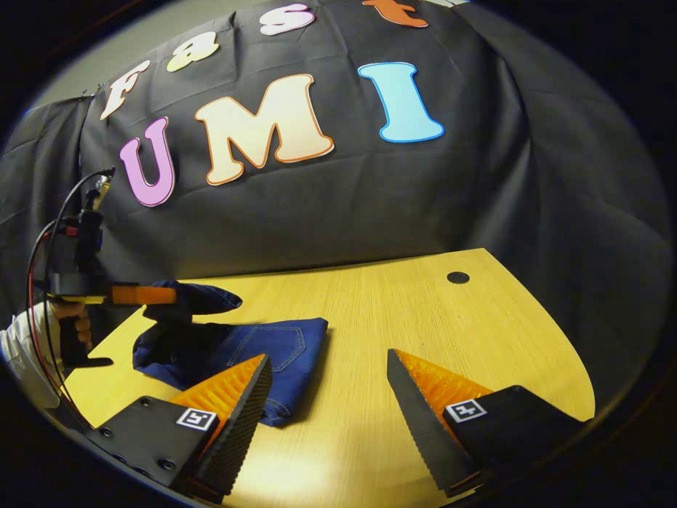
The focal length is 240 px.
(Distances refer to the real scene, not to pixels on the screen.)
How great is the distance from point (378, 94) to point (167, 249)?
2.871 ft

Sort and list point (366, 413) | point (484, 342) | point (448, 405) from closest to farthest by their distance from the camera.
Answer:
point (448, 405) < point (366, 413) < point (484, 342)

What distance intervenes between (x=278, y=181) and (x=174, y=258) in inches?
20.12

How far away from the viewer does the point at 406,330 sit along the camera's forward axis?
0.380 meters

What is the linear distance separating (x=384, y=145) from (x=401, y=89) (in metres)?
0.194

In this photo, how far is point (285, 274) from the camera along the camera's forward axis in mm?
671

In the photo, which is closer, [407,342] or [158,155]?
[407,342]

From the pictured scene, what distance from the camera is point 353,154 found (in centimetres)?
52.6

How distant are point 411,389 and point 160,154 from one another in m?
0.853

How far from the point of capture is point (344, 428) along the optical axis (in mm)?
218

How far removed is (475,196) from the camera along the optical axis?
54.3 cm

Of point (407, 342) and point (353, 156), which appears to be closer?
point (407, 342)

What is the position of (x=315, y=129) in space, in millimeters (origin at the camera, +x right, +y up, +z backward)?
(-53, 357, -506)

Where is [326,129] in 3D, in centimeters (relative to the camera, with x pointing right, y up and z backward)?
(-2.7, 35.6, -50.5)

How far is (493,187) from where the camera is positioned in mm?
525

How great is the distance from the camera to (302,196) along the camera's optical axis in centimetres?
57.9

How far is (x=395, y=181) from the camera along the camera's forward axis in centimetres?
54.7

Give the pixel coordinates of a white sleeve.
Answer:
(17, 346)
